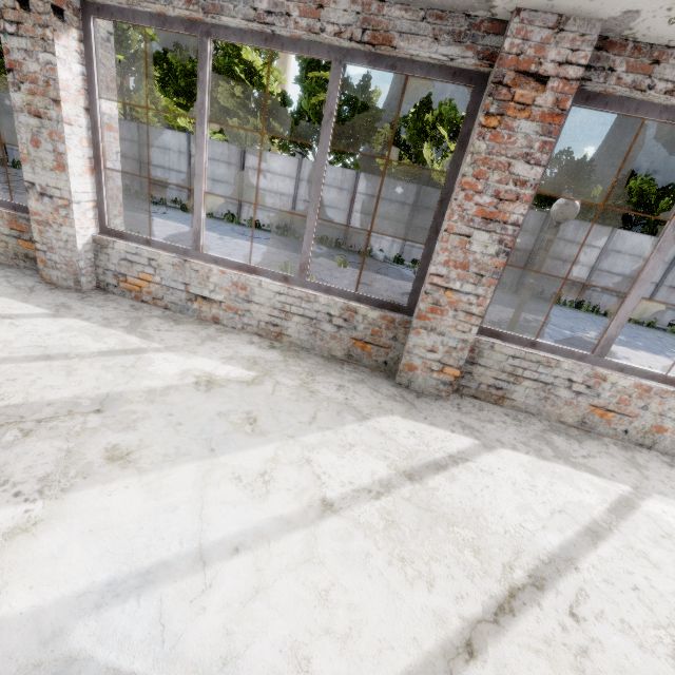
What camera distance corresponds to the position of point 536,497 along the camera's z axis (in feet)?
8.50

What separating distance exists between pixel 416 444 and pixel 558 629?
135 cm

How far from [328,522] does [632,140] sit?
326 ft

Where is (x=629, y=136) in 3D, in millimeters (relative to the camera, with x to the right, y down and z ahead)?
(60160, -41449, 69625)

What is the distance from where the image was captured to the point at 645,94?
8.39ft

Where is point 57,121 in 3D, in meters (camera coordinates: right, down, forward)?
(-2.82, -2.17, 3.40)

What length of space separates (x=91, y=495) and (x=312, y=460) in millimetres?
1329

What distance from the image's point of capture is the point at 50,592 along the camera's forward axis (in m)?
1.47

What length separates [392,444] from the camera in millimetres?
2801

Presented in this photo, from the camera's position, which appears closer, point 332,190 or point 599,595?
point 599,595

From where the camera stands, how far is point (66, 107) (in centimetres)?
338

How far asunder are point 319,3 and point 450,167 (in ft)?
5.60

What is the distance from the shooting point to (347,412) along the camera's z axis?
3062mm

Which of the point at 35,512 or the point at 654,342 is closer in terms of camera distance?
the point at 35,512

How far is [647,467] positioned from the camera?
325cm

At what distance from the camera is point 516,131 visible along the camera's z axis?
2.64m

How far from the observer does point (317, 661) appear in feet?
4.74

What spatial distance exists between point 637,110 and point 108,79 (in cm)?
512

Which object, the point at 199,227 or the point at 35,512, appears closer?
the point at 35,512

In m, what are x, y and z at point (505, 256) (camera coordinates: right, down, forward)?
(1.49, -0.71, 2.99)

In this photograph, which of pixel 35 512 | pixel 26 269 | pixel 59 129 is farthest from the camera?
pixel 26 269

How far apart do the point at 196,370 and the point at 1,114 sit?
2754cm

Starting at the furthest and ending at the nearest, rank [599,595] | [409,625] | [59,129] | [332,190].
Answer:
[332,190], [59,129], [599,595], [409,625]
